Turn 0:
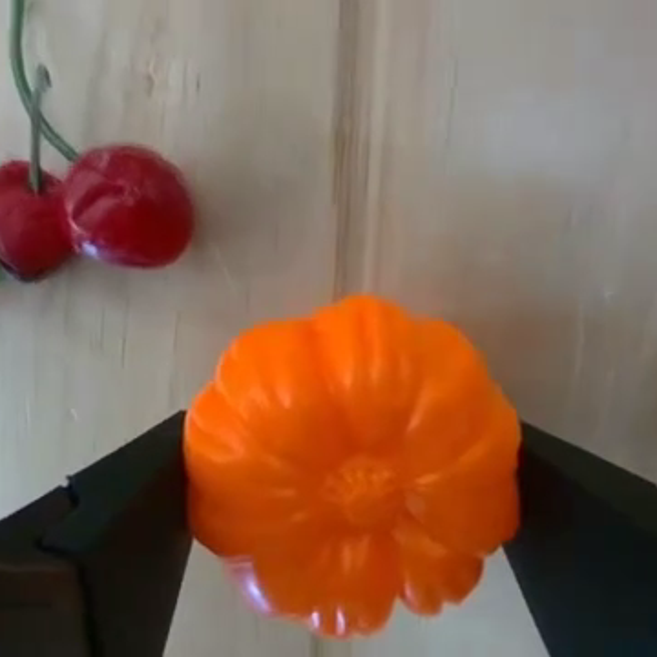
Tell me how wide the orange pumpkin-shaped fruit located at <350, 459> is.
Around 0.052 m.
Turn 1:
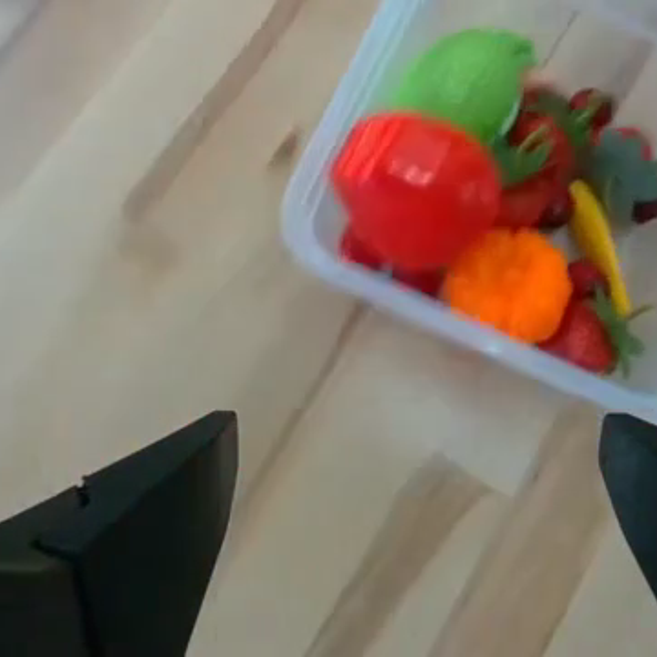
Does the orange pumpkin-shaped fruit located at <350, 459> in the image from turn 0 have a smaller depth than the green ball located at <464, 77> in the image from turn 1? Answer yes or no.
Yes.
